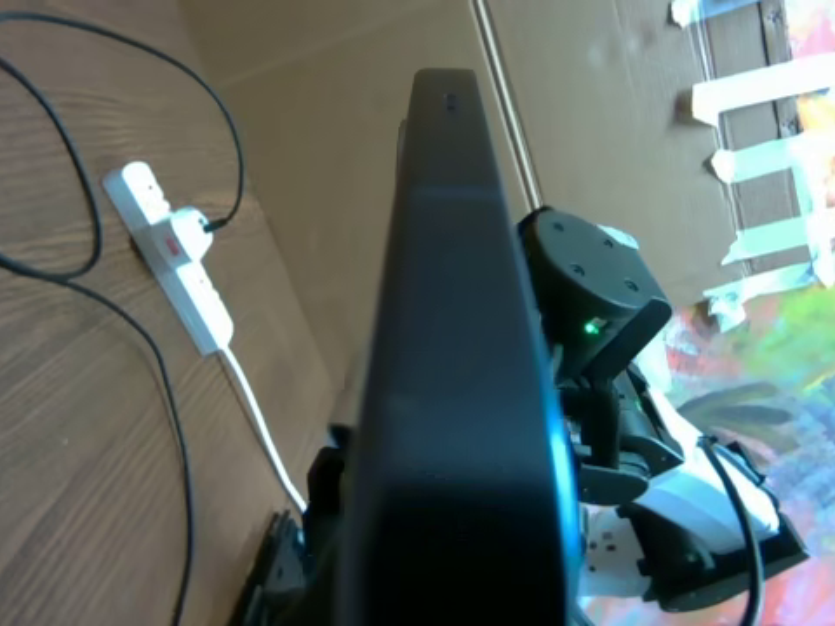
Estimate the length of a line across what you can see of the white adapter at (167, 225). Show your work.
Physical size ~ 20.4 cm
Opposite edges: (132, 163), (231, 339)
Size in the image = sqrt((231 - 132)**2 + (339 - 163)**2) = 202 px
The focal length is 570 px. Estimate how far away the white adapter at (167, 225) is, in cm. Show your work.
Distance = focal length * physical size / size in the image = 570 * 20.4 / 202 = 57.6 cm
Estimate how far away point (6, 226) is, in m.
0.397
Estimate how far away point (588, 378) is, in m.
0.263
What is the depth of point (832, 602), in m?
1.112
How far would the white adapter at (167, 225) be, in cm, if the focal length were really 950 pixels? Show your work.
Distance = focal length * physical size / size in the image = 950 * 20.4 / 202 = 95.9 cm
